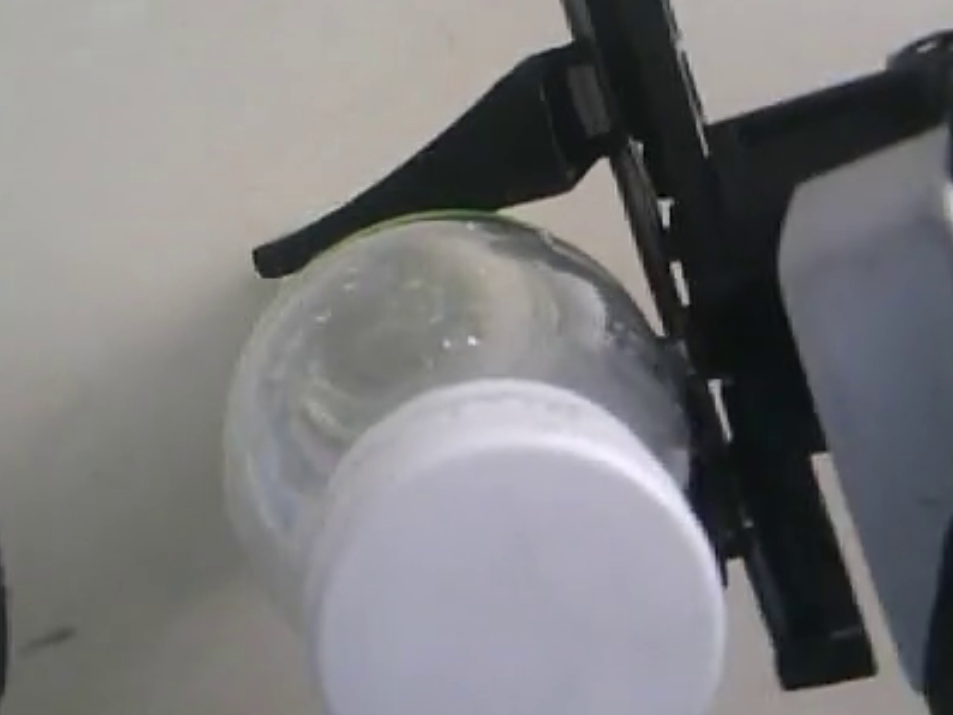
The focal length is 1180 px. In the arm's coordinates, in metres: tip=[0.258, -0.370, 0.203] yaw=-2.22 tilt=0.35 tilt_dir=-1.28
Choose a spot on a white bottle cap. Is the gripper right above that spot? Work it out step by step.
White bottle cap: at (514, 632)
Where the gripper would land: (486, 597)
Gap right in the image ≈ -0.001 m
Gap up in the image ≈ 0.003 m
Image right, in the arm's axes = (cos(yaw), sin(yaw)) = (cos(-2.22), sin(-2.22)) = (-0.605, -0.797)
Image up, in the arm's axes = (-sin(yaw), cos(yaw)) = (0.797, -0.605)
Move = gap right × image right + gap up × image up = -0.001 × (-0.605, -0.797) + 0.003 × (0.797, -0.605) = (0.003, -0.001) m
New position = tip + move = (0.258, -0.370) + (0.003, -0.001) = (0.261, -0.371) m
Distance to move = √(0.003² + (-0.001)²) = 0.003 m
Lined up (within 0.02 m)? 0.003 < 0.02, so yes
